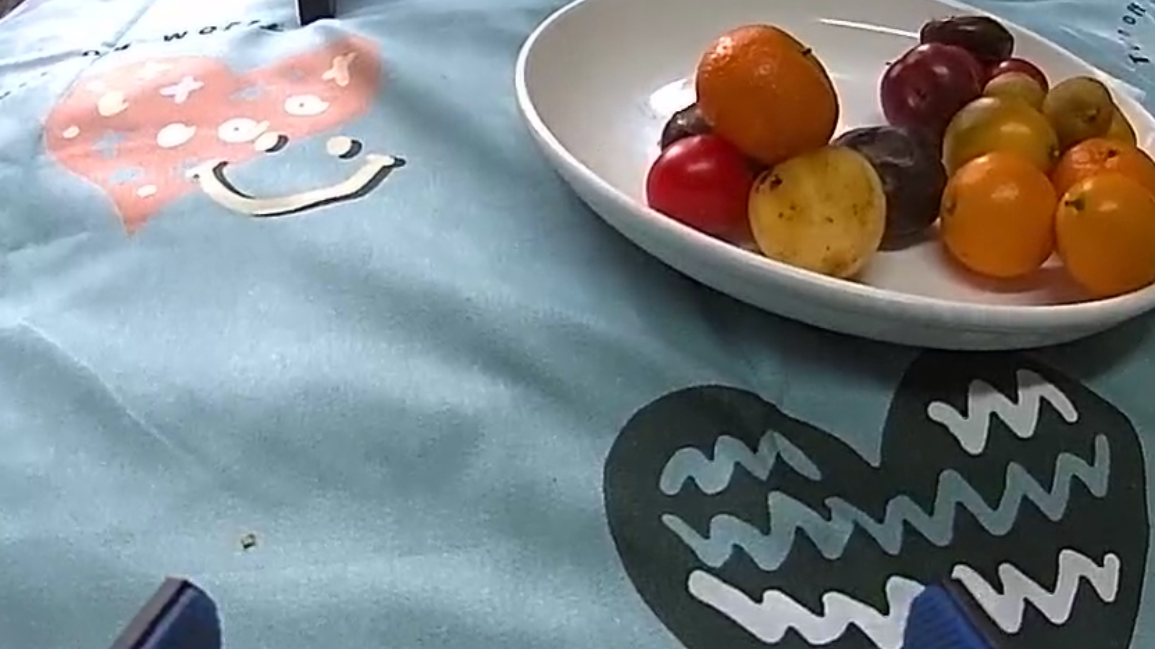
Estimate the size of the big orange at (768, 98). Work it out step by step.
Physical size ~ 4.1 cm
Opposite edges: (723, 35), (806, 152)
Apparent size = sqrt((806 - 723)**2 + (152 - 35)**2) = 143 px
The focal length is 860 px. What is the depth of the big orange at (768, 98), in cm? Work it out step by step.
Depth = focal length * physical size / apparent size = 860 * 4.1 / 143 = 24.7 cm
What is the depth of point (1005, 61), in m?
0.30
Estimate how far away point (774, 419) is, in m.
0.21
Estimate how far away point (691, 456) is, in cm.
20.4
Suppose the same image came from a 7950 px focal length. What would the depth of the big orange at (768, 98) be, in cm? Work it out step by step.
Depth = focal length * physical size / apparent size = 7950 * 4.1 / 143 = 227.9 cm
